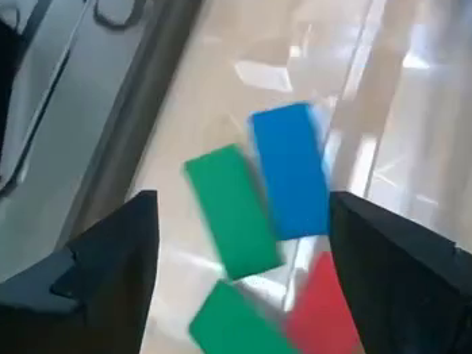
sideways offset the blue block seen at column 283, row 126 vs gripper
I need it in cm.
Close to 3 cm right.
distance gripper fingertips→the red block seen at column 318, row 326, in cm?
Distance is 11 cm.
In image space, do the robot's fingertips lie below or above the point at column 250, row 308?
The robot's fingertips appear above the point at column 250, row 308 in the image.
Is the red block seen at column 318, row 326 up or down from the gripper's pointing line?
You'd move down.
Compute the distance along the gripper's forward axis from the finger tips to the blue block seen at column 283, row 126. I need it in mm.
109 mm or so.
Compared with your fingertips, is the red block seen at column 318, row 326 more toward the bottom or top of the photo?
The red block seen at column 318, row 326 is nearer the bottom of the photo than the fingertips.
